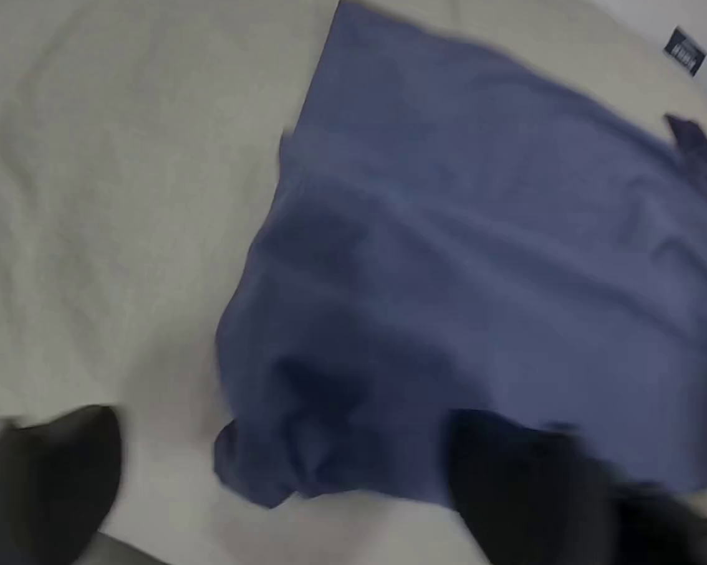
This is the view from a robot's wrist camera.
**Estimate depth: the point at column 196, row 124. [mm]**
177 mm

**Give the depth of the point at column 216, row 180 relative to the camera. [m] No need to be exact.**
0.17 m

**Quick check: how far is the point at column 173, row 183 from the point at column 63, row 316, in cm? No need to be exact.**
9 cm

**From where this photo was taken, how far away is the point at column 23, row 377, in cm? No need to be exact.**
11 cm

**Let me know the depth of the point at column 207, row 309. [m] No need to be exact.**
0.14 m

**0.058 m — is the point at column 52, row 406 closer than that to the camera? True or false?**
False

